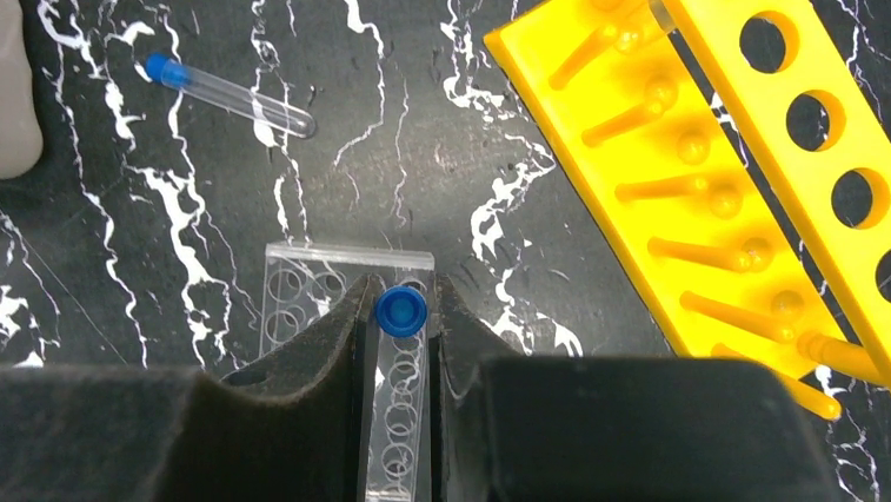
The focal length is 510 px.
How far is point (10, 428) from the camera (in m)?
0.031
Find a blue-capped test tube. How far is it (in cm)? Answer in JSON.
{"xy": [170, 72], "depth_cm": 24.6}
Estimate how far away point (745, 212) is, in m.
0.254
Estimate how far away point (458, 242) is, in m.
0.263
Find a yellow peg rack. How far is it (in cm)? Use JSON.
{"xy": [585, 54], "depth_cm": 20.3}
